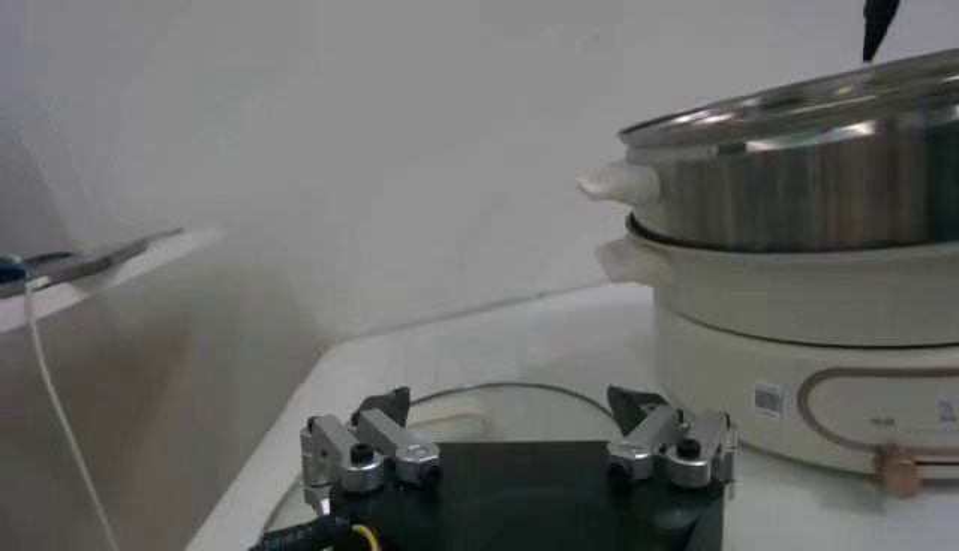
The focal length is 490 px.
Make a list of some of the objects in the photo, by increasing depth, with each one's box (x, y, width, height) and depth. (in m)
1. stainless steel steamer pot: [580, 49, 379, 204]; 0.225 m
2. white electric cooker: [580, 51, 379, 445]; 0.257 m

